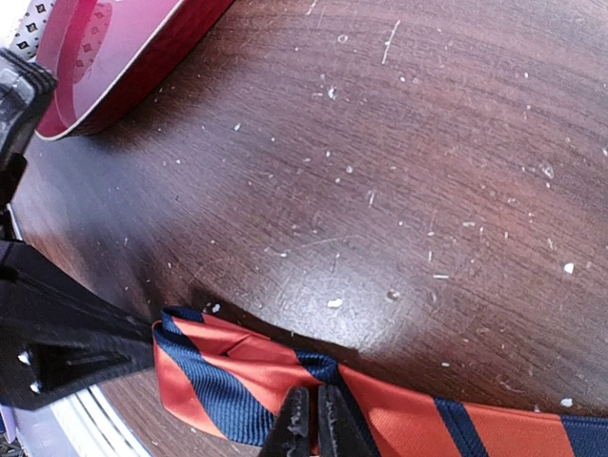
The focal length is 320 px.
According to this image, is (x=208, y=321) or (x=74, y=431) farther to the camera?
(x=74, y=431)

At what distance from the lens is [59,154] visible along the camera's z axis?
0.209 meters

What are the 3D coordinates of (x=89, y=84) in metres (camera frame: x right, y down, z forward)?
(-0.162, -0.107, 0.190)

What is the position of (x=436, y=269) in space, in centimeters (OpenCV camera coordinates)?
(3.8, 1.2, 8.7)

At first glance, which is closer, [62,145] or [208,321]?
[208,321]

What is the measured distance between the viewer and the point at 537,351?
72 mm

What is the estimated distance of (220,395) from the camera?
0.331ft

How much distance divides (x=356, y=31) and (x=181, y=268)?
11.7cm

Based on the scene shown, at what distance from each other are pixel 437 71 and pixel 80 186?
8.58 inches

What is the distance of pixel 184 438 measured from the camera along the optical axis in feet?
0.442

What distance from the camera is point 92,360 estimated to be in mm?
116

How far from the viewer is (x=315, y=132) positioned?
4.13 inches

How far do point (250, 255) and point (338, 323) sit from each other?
0.040 metres

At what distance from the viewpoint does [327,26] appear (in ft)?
0.340

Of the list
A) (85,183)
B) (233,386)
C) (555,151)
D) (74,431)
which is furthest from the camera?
(74,431)

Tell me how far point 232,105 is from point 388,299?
94mm

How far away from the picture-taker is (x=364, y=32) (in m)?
0.097
